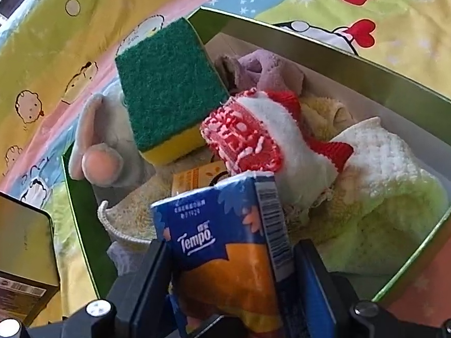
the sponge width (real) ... 2.4 inches
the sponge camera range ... 7.4 inches
